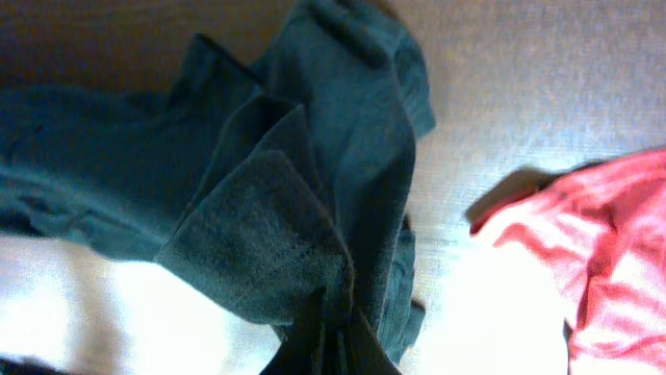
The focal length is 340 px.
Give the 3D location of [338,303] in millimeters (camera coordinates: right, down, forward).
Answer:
(2, 28, 82)

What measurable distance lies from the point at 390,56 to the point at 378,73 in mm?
11

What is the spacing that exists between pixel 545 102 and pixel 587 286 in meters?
0.12

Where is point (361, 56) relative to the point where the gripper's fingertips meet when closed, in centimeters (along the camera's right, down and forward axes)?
(1.8, -10.7, 9.2)

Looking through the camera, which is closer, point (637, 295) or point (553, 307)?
point (637, 295)

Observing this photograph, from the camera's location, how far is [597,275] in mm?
208

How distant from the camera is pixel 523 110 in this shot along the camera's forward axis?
0.621ft

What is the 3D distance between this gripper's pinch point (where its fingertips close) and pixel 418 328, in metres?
0.21

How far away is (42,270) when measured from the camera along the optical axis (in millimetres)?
421

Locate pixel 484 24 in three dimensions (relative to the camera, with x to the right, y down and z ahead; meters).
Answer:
(0.082, -0.085, 0.177)

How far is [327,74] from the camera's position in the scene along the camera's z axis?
0.19 metres

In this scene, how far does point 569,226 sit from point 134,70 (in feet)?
1.03

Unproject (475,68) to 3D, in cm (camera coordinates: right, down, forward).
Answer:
(8.1, -6.6, 18.7)

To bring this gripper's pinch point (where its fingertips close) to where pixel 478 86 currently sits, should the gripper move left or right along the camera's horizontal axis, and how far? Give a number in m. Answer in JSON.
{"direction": "right", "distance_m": 0.084}

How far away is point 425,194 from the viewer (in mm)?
228

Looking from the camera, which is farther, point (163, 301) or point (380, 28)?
point (163, 301)

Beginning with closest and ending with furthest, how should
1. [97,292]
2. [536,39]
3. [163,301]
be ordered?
[536,39]
[163,301]
[97,292]

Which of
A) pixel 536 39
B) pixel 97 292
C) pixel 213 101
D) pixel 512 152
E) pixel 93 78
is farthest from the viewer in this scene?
pixel 97 292

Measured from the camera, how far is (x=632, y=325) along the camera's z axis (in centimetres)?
21.2

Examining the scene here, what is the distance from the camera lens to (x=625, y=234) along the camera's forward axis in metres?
0.19

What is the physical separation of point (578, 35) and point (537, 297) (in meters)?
0.17

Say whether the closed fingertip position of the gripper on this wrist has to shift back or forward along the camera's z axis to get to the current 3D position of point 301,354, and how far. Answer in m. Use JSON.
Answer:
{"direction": "back", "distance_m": 0.035}

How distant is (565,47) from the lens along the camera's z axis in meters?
0.17

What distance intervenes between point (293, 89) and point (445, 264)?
6.41 inches

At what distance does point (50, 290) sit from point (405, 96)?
509 millimetres

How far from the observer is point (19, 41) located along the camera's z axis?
27.2cm

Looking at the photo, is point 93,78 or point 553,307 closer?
point 553,307
